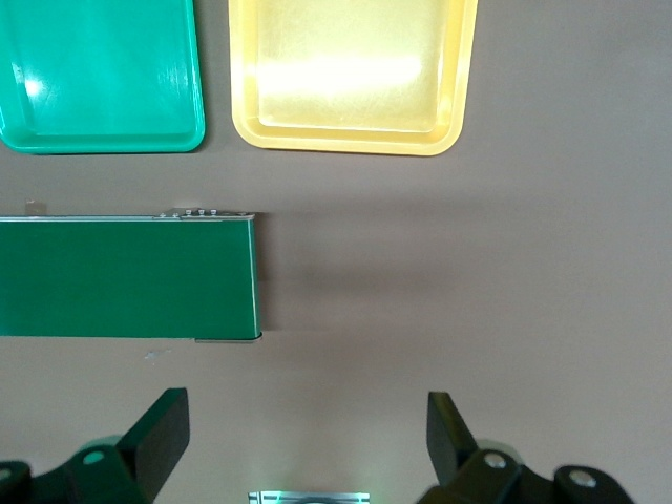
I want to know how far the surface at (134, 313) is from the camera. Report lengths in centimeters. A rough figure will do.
roughly 50 centimeters

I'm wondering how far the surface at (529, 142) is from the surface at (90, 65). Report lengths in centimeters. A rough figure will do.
roughly 53 centimeters

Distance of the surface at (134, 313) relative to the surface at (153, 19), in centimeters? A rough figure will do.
roughly 35 centimeters

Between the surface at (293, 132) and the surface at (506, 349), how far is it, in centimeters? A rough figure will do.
roughly 41 centimeters

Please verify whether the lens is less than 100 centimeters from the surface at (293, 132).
yes

